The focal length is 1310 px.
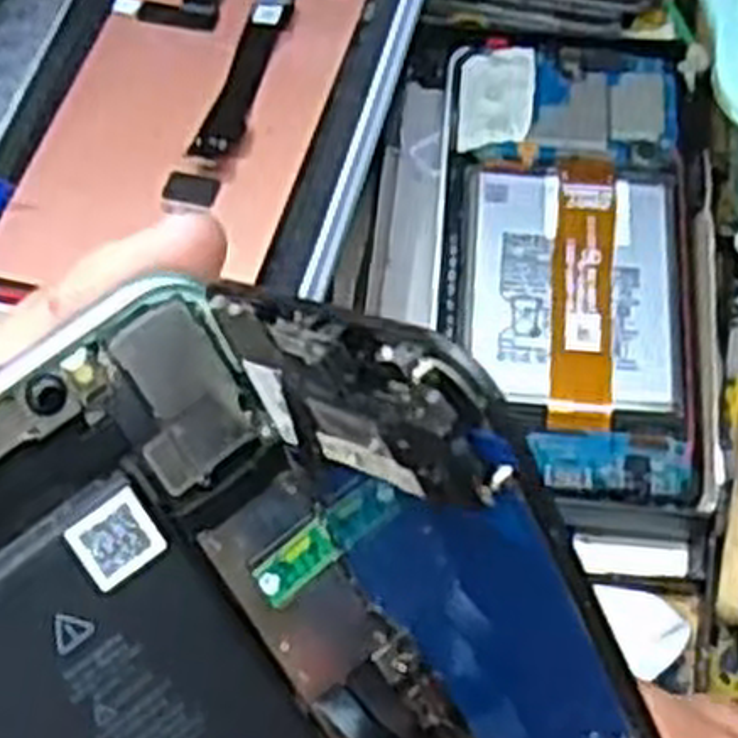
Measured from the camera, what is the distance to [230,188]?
0.35 metres

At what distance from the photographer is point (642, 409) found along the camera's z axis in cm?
36.2

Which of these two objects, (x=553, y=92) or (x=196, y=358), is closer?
(x=196, y=358)

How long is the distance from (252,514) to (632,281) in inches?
7.91

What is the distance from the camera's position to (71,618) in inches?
7.83

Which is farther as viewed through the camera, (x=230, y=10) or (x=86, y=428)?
(x=230, y=10)

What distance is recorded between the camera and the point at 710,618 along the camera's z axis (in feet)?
1.13

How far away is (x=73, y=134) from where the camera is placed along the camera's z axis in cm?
36.2

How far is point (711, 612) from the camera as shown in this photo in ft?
1.14

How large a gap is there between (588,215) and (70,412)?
235 millimetres

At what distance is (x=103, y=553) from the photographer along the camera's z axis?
19.9 centimetres

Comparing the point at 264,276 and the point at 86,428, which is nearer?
the point at 86,428

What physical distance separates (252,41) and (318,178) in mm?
58

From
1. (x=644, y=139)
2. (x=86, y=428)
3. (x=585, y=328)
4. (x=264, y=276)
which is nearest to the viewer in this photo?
(x=86, y=428)

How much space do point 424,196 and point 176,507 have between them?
0.745 feet

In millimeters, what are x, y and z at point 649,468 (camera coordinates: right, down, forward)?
(75, 27, 354)

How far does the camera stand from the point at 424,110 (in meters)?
0.43

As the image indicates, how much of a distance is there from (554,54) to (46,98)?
162mm

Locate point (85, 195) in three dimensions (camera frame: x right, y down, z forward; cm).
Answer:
(-7.5, -4.5, 34.6)

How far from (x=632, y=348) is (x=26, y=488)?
0.22m

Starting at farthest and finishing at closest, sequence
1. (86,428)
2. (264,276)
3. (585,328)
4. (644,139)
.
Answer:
(644,139) → (585,328) → (264,276) → (86,428)

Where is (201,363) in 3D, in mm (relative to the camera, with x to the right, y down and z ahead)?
(-26, -1, 202)

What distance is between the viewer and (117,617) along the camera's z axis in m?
0.20
